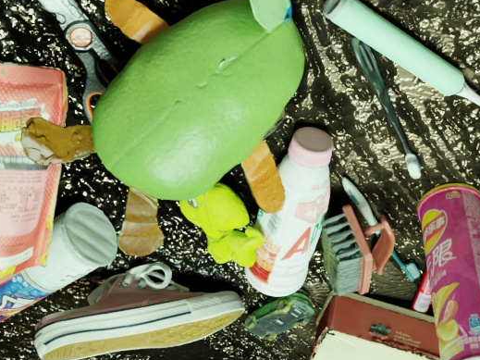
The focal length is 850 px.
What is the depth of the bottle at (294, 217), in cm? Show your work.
Edges: (318, 128), (267, 295)
Actual size parallel to the image plane ~ 17.7 cm
Size in pixels = sqrt((318 - 267)**2 + (295 - 128)**2) = 175 px
Distance = focal length * actual size / size in pixels = 850 * 17.7 / 175 = 86.0 cm
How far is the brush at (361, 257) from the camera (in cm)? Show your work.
Edges: (349, 204), (349, 293)
Actual size parallel to the image plane ~ 9.4 cm
Size in pixels = 293 - 204 = 89 px
Distance = focal length * actual size / size in pixels = 850 * 9.4 / 89 = 89.8 cm
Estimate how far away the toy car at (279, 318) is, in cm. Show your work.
Edges: (246, 331), (311, 299)
Actual size parallel to the image plane ~ 8.6 cm
Size in pixels = sqrt((311 - 246)**2 + (331 - 299)**2) = 72 px
Distance = focal length * actual size / size in pixels = 850 * 8.6 / 72 = 101.5 cm
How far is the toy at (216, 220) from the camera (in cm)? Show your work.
Edges: (203, 194), (252, 266)
Actual size parallel to the image plane ~ 8.8 cm
Size in pixels = sqrt((252 - 203)**2 + (266 - 194)**2) = 87 px
Distance = focal length * actual size / size in pixels = 850 * 8.8 / 87 = 86.0 cm
